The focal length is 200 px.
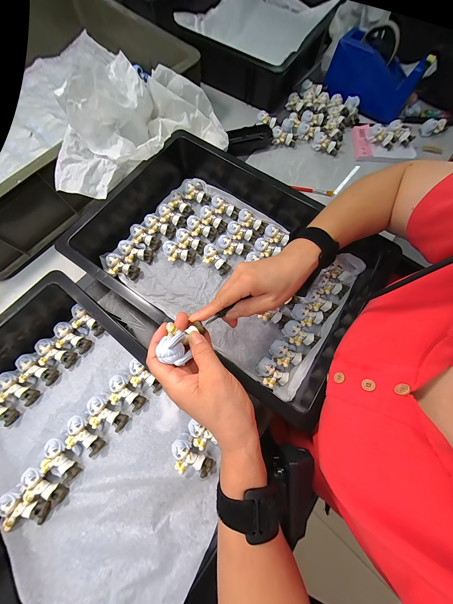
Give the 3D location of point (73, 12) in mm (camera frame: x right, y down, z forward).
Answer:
(-357, -677, 479)

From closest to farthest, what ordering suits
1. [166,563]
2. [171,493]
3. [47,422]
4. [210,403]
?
[210,403] < [166,563] < [171,493] < [47,422]

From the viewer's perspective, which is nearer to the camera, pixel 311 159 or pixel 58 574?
pixel 58 574

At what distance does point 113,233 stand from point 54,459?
36.9 cm

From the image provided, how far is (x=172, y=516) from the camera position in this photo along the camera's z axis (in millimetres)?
244

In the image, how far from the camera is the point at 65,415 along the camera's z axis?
314mm

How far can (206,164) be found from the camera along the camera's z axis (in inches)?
17.33

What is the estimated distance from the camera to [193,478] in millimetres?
296

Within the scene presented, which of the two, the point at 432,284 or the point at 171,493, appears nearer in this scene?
the point at 432,284

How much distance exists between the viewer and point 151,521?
0.802ft

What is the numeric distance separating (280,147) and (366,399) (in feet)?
1.742

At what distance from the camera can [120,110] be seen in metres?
0.336

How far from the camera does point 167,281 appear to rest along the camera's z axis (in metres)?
0.391

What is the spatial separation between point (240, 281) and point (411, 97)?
23.37 inches

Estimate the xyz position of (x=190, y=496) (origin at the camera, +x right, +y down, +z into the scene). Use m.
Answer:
(-0.045, 0.244, 0.256)

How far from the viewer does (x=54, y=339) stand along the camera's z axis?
13.09 inches

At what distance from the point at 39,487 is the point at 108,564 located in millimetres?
134

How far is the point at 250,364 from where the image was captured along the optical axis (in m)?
0.349

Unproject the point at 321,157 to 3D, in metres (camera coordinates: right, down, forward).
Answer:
(0.214, -0.327, 0.464)

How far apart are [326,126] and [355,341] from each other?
49.1cm

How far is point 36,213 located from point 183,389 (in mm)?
453

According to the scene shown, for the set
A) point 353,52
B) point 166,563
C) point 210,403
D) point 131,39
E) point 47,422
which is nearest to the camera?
point 210,403

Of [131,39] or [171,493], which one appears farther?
[131,39]
